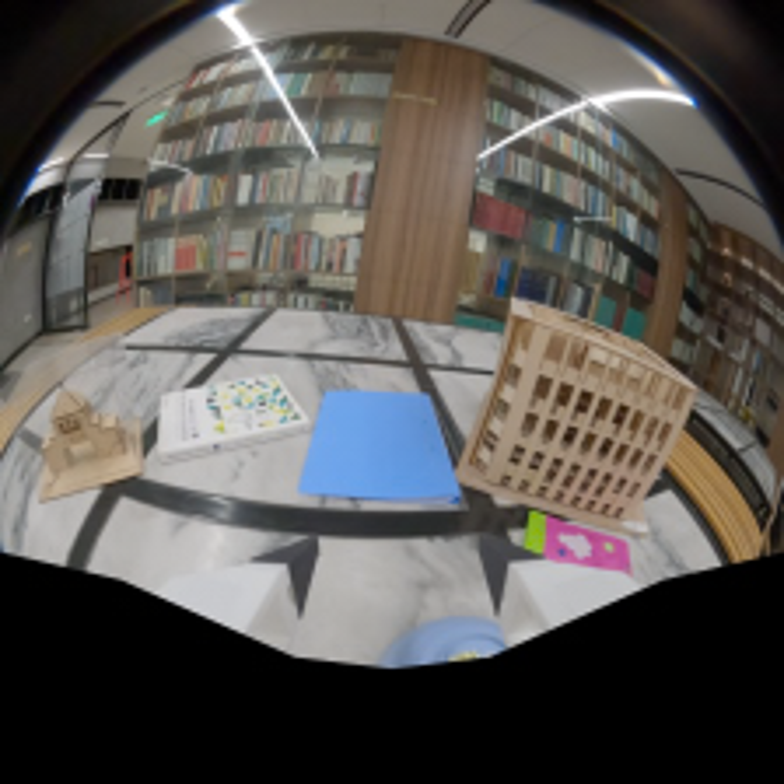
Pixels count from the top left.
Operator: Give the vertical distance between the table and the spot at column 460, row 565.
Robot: 0.000 m
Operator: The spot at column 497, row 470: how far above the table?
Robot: 0.041 m
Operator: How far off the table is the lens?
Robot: 0.322 m
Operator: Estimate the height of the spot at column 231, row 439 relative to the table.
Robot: 0.016 m
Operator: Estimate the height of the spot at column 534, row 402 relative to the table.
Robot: 0.162 m
